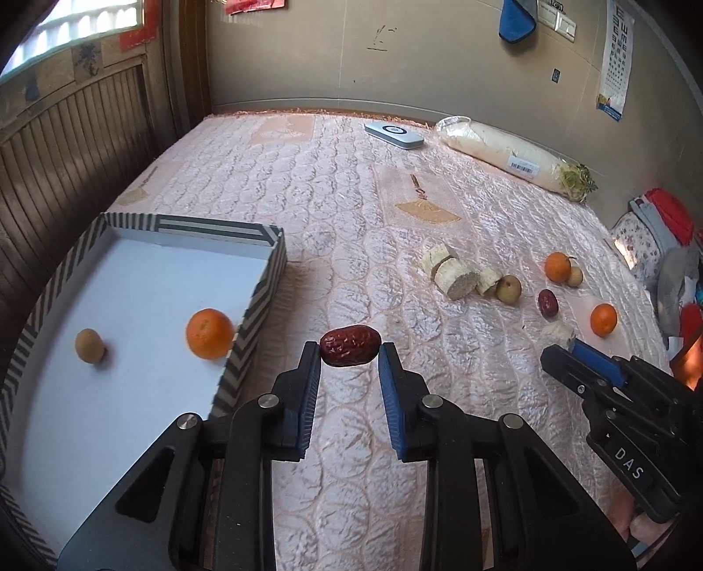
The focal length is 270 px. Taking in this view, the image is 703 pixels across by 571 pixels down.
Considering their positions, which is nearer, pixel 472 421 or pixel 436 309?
pixel 472 421

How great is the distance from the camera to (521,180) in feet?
1.272

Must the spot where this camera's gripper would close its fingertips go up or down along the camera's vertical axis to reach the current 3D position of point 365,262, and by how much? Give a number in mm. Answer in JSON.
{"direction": "up", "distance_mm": 55}

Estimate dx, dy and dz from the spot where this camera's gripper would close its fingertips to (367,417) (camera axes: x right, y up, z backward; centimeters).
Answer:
(1.2, -4.3, -1.8)

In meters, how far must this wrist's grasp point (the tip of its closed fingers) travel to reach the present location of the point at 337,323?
0.058

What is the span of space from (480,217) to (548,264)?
0.330 ft

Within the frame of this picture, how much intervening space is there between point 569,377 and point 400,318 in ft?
0.415

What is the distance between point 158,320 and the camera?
0.555 feet

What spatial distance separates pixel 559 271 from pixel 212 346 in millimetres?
317

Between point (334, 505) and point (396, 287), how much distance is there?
0.533 feet

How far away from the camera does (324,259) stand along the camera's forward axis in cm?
22.5

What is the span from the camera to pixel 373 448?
0.447 ft

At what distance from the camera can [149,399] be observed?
13.3cm

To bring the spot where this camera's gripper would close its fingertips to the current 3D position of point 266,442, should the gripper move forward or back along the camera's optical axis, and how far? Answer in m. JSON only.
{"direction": "back", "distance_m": 0.065}

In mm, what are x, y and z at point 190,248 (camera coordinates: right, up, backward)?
(-142, 35, -213)

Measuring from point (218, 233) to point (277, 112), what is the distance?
16.90 inches

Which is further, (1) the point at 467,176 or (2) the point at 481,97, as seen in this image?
(2) the point at 481,97

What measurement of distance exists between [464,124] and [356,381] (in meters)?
0.438

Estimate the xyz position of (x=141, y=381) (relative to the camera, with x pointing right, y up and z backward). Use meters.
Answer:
(-0.143, -0.065, -0.139)

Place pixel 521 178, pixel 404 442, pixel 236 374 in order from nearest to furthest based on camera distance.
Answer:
1. pixel 404 442
2. pixel 236 374
3. pixel 521 178

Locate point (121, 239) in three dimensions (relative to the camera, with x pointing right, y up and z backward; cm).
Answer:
(-24.5, 5.2, -21.5)

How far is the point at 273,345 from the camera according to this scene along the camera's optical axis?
0.563ft

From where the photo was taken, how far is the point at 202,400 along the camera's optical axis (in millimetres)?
140

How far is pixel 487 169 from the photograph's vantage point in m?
0.382

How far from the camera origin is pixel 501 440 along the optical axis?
0.196 feet

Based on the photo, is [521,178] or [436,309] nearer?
[436,309]

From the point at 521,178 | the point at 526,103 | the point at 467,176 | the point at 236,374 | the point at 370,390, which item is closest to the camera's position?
the point at 236,374
